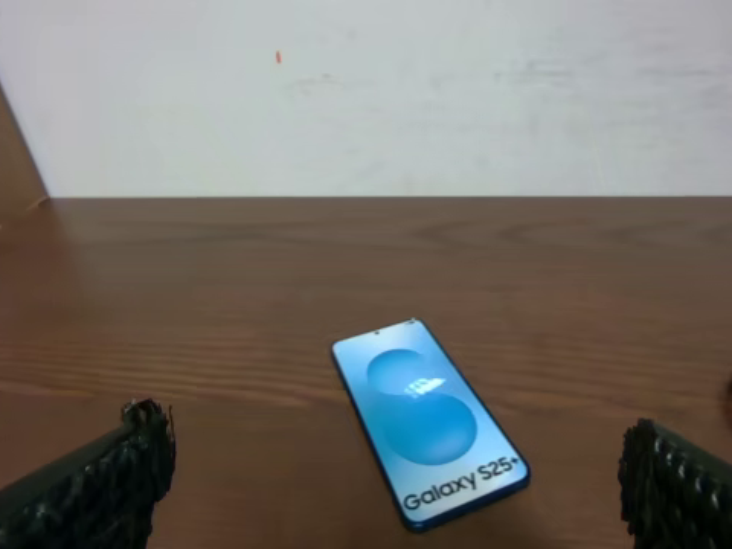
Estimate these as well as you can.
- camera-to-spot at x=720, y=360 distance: 0.328 m.
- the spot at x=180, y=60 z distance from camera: 0.576 m.
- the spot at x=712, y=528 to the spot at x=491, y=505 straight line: 0.206 m.
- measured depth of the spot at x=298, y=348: 0.382 m.
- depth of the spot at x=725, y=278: 0.409 m.
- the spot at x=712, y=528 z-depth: 0.070 m.
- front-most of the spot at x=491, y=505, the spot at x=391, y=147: The spot at x=491, y=505.
